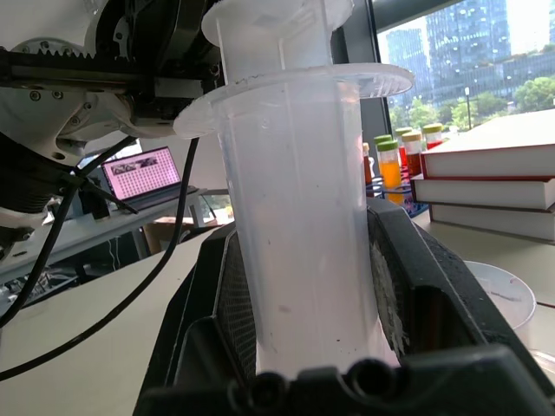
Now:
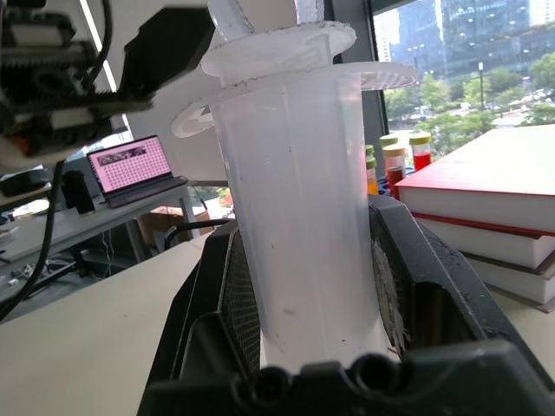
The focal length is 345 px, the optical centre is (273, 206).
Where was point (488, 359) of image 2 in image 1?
on the gripper
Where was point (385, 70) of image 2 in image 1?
on the gripper
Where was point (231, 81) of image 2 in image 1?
moved
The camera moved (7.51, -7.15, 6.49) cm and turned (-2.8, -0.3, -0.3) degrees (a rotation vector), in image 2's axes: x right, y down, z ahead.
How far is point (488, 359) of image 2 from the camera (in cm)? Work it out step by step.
Same point in image 1: it moves with the camera, so can't triangulate
Depth ≈ 5.3 cm
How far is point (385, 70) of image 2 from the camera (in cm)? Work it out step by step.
Same point in image 1: it moves with the camera, so can't triangulate
Depth ≈ 7.2 cm
